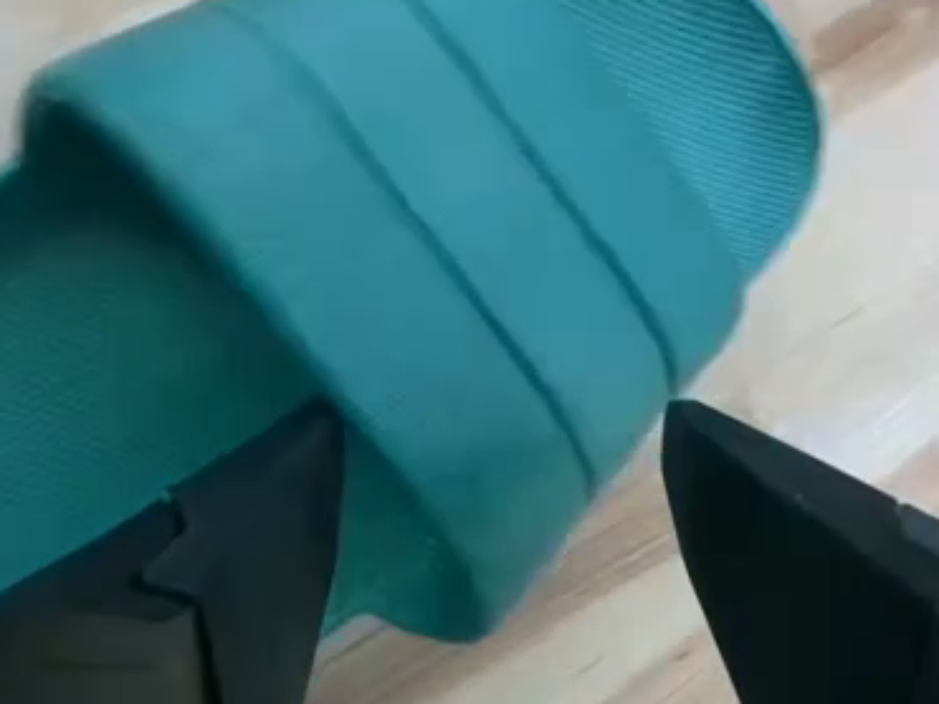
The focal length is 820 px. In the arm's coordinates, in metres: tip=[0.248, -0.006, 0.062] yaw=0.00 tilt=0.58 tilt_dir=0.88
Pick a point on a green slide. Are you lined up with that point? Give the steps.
Green slide: pixel (411, 183)
Spot straight below the gripper: (500, 431)
Gap right in the image ≈ -0.012 m
Gap up in the image ≈ 0.033 m
Image right, in the arm's axes = (cos(yaw), sin(yaw)) = (cos(0.00), sin(0.00)) = (1.000, 0.000)
Image up, in the arm's axes = (-sin(yaw), cos(yaw)) = (0.000, 1.000)
Move = gap right × image right + gap up × image up = -0.012 × (1.000, 0.000) + 0.033 × (0.000, 1.000) = (-0.012, 0.033) m
New position = tip + move = (0.248, -0.006) + (-0.012, 0.033) = (0.236, 0.027) m
Distance to move = √((-0.012)² + 0.033²) = 0.035 m
Lined up (within 0.02 m)? 0.035 ≥ 0.02, so no
